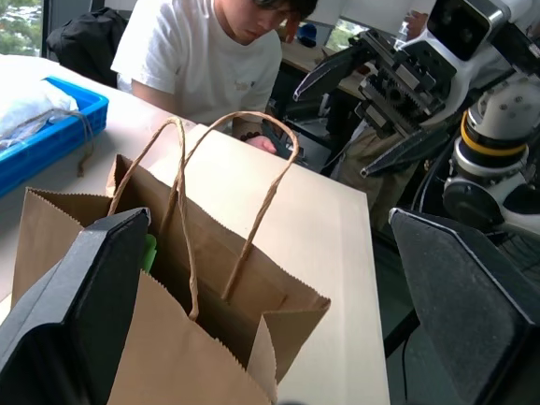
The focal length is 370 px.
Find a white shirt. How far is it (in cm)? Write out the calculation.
Pixel: (204, 46)
Edge pixels: (131, 20), (275, 80)
Span in the image = √((275 - 131)² + (80 - 20)²) = 156 px
Real span ≈ 40.0 cm
Depth = focal length × real span / span in the image = 370 × 40.0 / 156 = 94.9 cm
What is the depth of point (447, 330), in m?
0.077
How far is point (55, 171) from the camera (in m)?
0.506
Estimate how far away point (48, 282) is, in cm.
6.7
